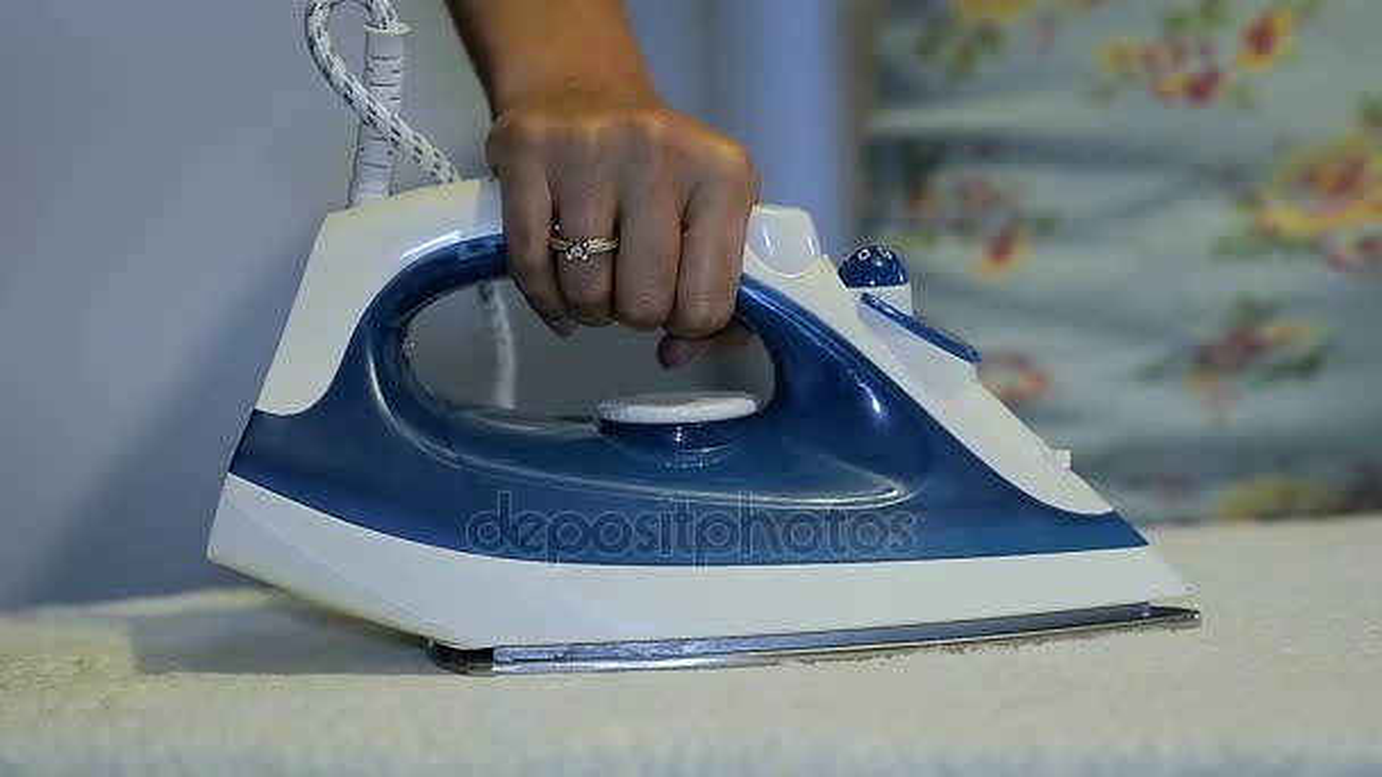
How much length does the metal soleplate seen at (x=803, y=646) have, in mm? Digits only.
210
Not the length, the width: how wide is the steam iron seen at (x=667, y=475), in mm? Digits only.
133
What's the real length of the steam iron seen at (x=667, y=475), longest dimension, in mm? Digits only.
269
